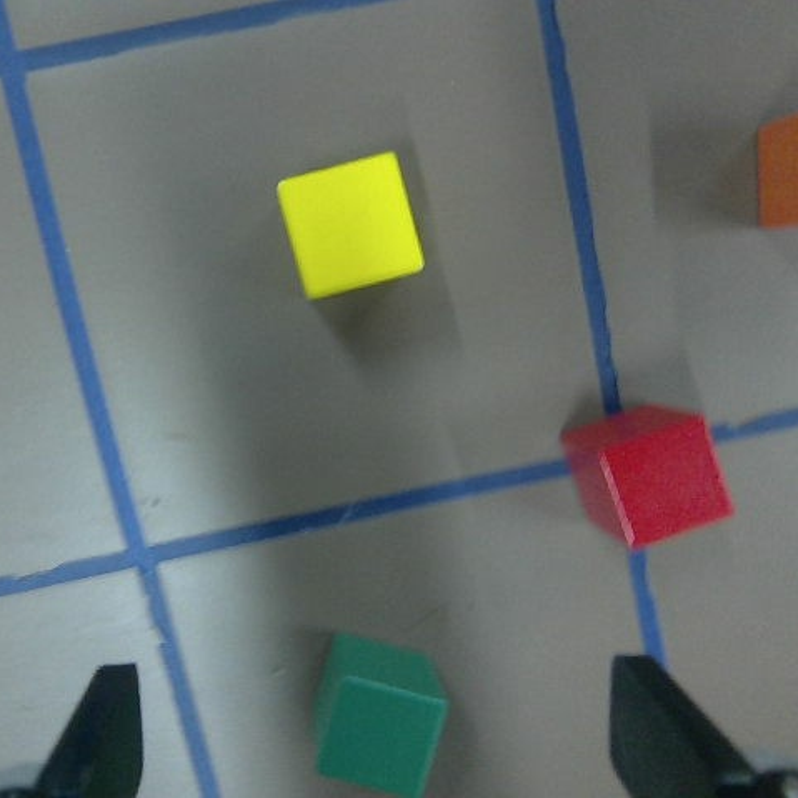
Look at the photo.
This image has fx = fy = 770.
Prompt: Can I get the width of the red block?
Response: Around 61 millimeters across.

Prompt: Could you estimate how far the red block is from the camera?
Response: 329 millimeters.

